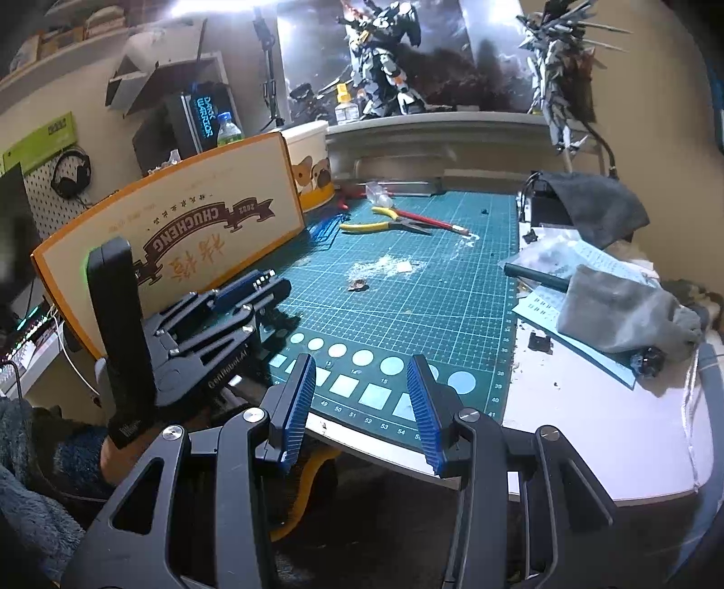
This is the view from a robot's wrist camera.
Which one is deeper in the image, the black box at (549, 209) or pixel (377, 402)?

The black box at (549, 209)

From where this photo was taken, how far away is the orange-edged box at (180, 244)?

25.3 cm

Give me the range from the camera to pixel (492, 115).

34.0 cm

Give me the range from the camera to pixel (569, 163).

34.9 cm

